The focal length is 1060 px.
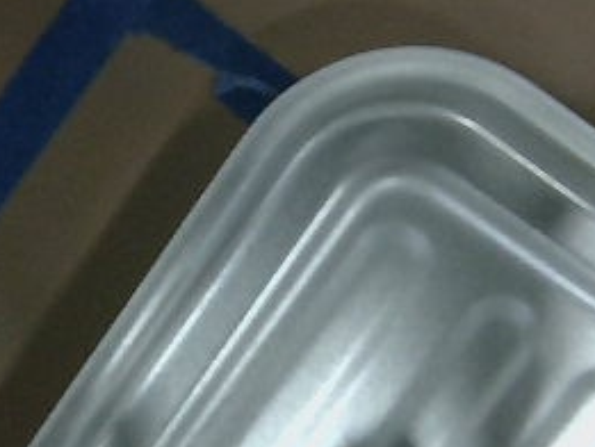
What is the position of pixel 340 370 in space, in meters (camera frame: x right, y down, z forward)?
(0.007, 0.023, 0.167)

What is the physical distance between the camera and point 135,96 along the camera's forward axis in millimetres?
161

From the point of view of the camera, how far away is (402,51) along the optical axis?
158 millimetres

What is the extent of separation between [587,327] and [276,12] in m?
0.068

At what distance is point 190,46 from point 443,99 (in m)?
0.039

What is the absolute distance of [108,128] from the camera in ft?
0.530

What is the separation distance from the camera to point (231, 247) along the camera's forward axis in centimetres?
16.2

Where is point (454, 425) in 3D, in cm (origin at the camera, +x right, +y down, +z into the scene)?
(2.5, 3.2, 16.9)

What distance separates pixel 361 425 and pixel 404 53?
0.192 feet

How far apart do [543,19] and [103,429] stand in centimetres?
9.3

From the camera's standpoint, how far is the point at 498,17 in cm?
16.0

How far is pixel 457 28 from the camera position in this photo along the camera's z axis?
0.526 feet

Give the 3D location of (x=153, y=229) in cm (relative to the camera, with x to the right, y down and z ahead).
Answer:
(-2.2, 0.1, 16.4)

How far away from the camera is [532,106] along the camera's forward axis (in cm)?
15.8

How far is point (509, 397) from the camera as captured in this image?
0.168 meters

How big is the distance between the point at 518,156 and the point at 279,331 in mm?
45

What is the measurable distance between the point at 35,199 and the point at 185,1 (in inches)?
1.50

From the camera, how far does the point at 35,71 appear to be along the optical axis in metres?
0.160
